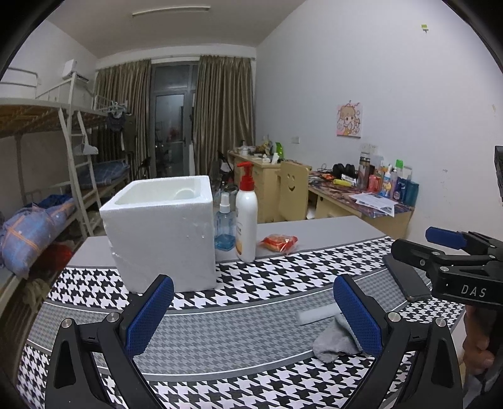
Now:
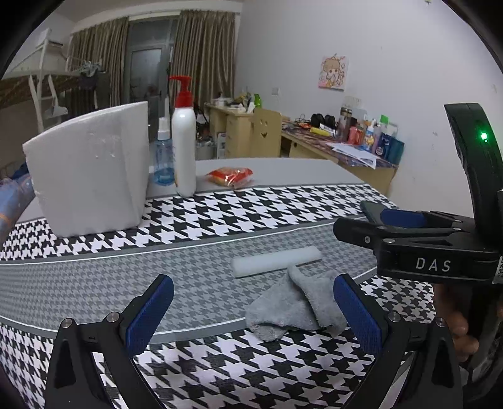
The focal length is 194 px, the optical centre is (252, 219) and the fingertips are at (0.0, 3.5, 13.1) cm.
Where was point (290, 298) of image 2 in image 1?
[338, 335]
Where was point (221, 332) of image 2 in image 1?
[297, 361]
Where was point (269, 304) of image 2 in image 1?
[326, 340]
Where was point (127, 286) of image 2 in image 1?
[220, 336]
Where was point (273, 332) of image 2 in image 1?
[331, 357]
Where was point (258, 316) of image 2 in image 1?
[320, 348]
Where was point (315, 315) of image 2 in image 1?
[355, 344]
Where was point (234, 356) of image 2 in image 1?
[307, 375]
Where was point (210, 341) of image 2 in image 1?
[290, 367]
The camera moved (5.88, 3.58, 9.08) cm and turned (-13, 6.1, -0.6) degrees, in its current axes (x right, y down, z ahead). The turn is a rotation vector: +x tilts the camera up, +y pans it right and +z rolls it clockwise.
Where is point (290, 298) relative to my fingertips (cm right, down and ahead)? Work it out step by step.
Same point in image 1: (338, 335)
Lens distortion: too large to triangulate
Depth ≈ 17.3 cm
Right of the camera ≈ 3.6 cm
Down from the camera ≈ 7.6 cm
Offset = (right, down, depth) - fingertips = (3.6, 7.6, 17.3) - (0.0, 3.5, 13.1) = (3.6, 4.1, 4.2) cm
Would closing now pinch that exact spot? no
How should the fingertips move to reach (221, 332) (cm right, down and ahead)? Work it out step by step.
Same point in image 1: (297, 361)
Lens distortion: too large to triangulate
Depth ≈ 14.5 cm
Right of the camera ≈ -2.7 cm
Down from the camera ≈ 9.8 cm
Offset = (right, down, depth) - fingertips = (-2.7, 9.8, 14.5) - (0.0, 3.5, 13.1) = (-2.7, 6.3, 1.4) cm
Would closing now pinch that exact spot? no
